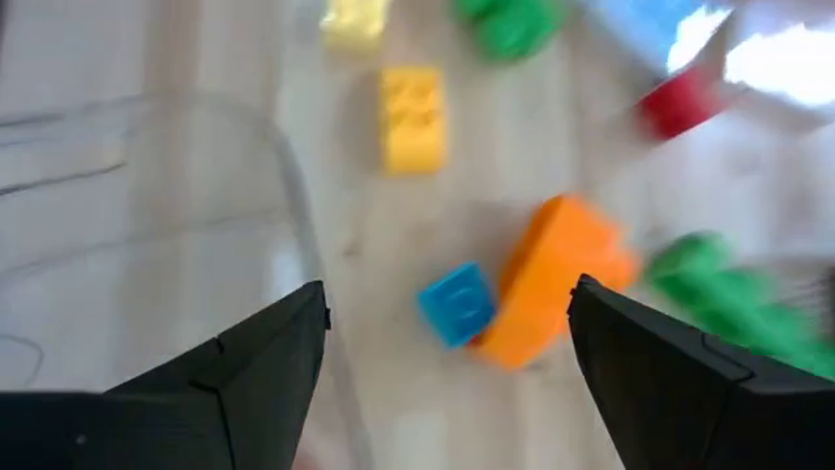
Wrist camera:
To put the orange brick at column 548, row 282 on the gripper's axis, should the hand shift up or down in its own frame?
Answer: Down.
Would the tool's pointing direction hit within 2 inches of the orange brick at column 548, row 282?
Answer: No.
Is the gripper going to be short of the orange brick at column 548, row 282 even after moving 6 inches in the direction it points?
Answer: No.
